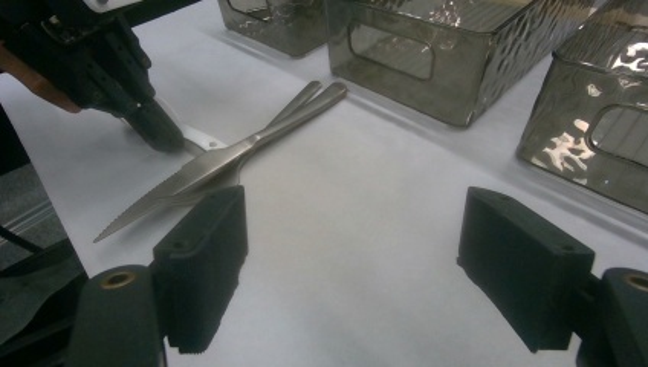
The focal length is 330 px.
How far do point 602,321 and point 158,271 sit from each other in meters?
0.09

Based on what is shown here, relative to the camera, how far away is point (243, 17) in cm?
38.7

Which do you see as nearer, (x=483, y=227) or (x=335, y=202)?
(x=483, y=227)

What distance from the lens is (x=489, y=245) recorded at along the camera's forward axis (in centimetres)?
8.8

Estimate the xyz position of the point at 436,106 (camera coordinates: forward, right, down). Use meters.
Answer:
(0.262, 0.089, -0.061)

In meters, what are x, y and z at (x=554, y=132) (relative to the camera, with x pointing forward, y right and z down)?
(0.203, 0.142, -0.032)

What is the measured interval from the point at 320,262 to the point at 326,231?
0.02 m

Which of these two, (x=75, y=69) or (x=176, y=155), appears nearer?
(x=75, y=69)

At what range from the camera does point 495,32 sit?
0.21 m

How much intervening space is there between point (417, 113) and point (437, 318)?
17.1cm

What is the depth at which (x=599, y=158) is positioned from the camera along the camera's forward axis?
19.3 centimetres

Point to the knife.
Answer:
(222,161)

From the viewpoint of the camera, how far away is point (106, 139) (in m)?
0.30

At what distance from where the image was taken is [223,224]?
0.266 feet

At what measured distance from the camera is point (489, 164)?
0.773 ft

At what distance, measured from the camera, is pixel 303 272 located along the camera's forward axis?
0.635 feet

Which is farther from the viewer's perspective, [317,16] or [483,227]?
[317,16]
